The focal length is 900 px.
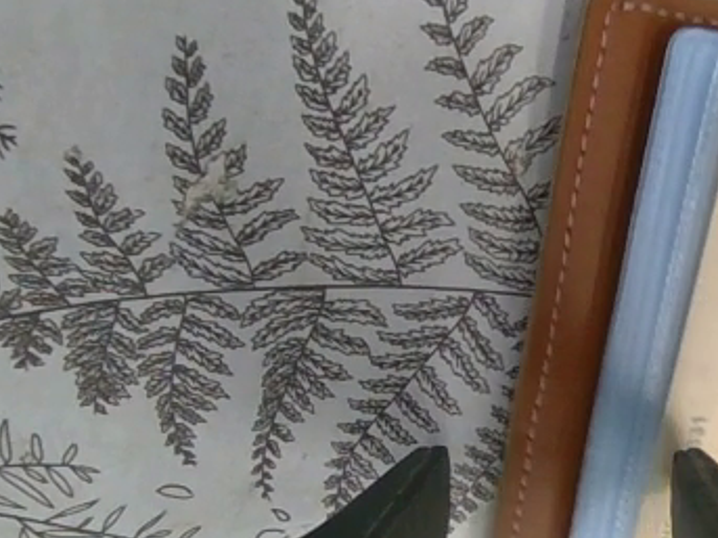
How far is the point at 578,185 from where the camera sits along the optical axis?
134mm

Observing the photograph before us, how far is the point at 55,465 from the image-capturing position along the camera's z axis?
5.65 inches

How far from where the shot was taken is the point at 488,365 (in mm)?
145

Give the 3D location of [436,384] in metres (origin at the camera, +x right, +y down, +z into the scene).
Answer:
(0.013, 0.019, 0.145)

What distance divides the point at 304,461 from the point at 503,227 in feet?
0.160

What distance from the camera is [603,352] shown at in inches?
5.49

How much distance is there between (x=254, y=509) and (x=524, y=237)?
0.201 ft

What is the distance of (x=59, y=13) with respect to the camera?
0.127 metres

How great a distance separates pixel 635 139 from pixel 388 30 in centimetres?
3.9

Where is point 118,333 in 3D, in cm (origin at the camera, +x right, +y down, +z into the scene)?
(-3.3, 1.0, 13.9)

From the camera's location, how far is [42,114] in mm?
130

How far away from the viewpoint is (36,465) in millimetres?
143

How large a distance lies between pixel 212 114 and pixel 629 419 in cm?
7.7

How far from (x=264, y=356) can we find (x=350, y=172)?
0.101ft

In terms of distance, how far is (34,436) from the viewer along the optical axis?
0.466 feet

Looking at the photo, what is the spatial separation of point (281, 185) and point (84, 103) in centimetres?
2.6

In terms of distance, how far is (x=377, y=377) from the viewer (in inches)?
5.68

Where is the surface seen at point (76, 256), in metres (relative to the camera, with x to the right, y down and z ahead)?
(-0.037, -0.001, 0.135)
